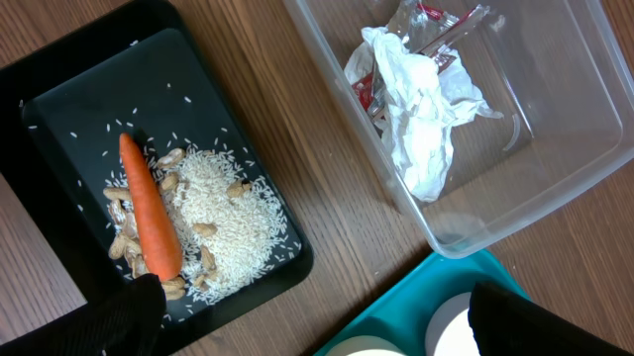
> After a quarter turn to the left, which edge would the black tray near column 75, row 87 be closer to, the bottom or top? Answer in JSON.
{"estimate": "bottom"}
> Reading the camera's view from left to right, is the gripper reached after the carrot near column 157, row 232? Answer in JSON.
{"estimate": "yes"}
